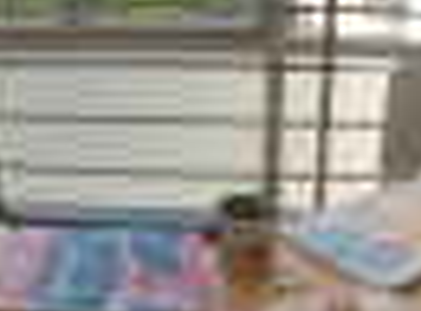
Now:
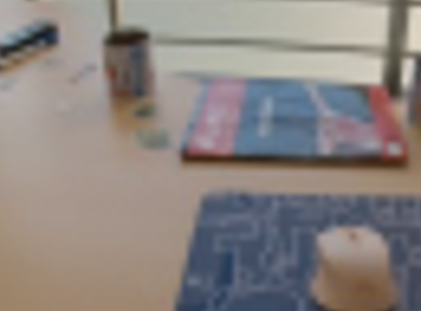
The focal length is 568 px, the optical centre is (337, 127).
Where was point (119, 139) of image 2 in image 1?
out of view
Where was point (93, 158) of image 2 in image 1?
out of view
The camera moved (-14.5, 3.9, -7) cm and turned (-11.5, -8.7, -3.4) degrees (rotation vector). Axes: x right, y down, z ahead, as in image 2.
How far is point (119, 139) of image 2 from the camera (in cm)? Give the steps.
Same point in image 1: out of view, so can't triangulate
Estimated depth ≈ 70.3 cm
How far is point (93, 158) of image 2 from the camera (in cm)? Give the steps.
Same point in image 1: out of view, so can't triangulate
Estimated depth ≈ 66.4 cm
